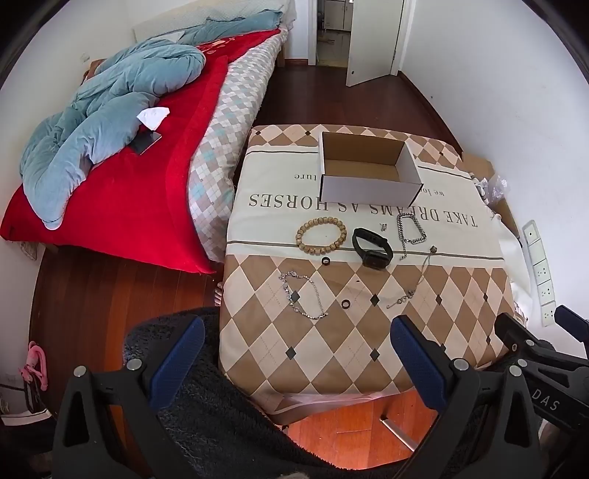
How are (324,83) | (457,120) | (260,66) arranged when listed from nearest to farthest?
(260,66) < (457,120) < (324,83)

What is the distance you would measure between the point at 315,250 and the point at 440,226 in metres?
0.26

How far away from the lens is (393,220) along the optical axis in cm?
38.5

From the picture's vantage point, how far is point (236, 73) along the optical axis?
25.25 inches

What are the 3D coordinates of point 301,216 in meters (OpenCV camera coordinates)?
(0.009, -0.058, 0.389)

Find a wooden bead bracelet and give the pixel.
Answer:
(321, 237)

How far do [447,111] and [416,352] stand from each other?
1769 mm

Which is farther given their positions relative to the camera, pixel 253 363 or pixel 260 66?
pixel 260 66

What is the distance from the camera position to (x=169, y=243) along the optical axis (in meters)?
0.50

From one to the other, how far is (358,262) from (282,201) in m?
0.17

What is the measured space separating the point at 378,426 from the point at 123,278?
1192 millimetres

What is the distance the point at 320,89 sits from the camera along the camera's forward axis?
144.2cm

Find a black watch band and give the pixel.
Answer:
(372, 248)

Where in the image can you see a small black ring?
(345, 304)

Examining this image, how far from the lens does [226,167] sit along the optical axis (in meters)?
0.47

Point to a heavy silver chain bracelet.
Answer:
(412, 228)

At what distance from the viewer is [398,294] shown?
12.83 inches

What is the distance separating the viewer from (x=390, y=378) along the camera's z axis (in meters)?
0.27

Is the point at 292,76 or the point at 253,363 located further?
the point at 292,76

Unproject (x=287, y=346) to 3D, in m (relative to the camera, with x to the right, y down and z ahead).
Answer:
(-0.013, 0.136, 0.298)

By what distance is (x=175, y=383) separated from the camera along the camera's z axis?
6.7 centimetres

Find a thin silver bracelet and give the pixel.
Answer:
(303, 294)
